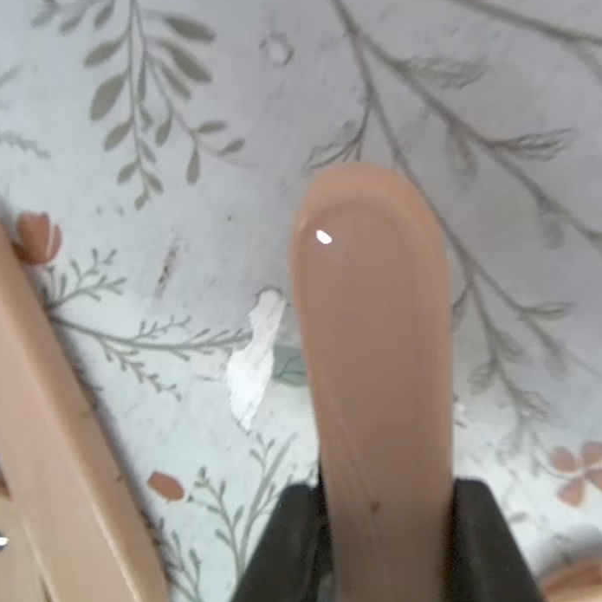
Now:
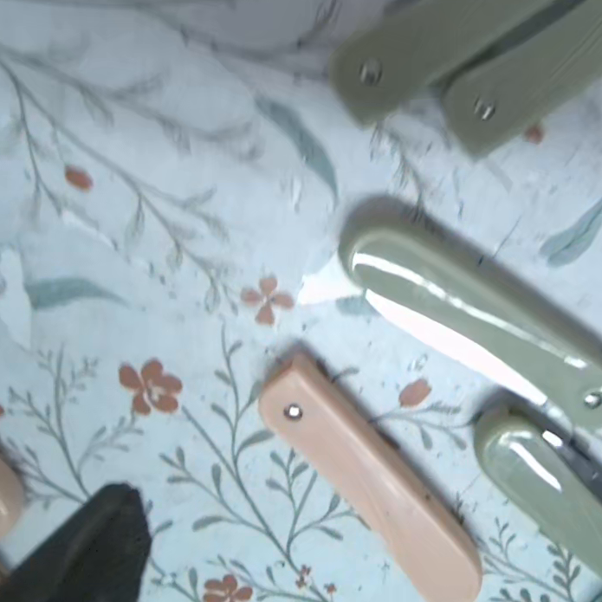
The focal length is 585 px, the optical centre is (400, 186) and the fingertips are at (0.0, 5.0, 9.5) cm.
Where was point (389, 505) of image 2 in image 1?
out of view
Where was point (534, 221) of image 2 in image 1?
out of view
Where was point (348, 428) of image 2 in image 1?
out of view
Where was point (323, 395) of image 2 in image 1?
out of view
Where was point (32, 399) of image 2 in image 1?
[224, 493]
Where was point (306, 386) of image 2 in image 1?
out of view
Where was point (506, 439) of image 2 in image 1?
out of view
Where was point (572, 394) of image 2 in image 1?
out of view
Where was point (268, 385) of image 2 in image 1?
[556, 590]
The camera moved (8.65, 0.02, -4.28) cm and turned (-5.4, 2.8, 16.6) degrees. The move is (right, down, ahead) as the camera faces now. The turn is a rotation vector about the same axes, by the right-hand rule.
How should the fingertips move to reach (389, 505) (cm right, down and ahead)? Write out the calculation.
Same point in image 1: out of view, so can't triangulate
Depth by eye ≈ 18.1 cm
Right of the camera ≈ -0.3 cm
Down from the camera ≈ 9.3 cm
From the fingertips = (right, down, depth) - fingertips = (-0.3, 9.3, 18.1) - (0.0, 5.0, 9.5) = (-0.3, 4.3, 8.6) cm
Between the fingers? no
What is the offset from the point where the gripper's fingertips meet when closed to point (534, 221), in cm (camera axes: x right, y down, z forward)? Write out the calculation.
Same point in image 1: out of view, so can't triangulate
Depth by eye ≈ 16.9 cm
Right of the camera = (x - centre x) · depth / focal length = (534 - 400) · 16.9 / 585 = 3.9 cm
Down from the camera = (y - centre y) · depth / focal length = (221 - 186) · 16.9 / 585 = 1.0 cm
From the fingertips = (right, down, depth) - fingertips = (3.9, 1.0, 16.9) - (0.0, 5.0, 9.5) = (3.9, -4.0, 7.4) cm
Between the fingers? no
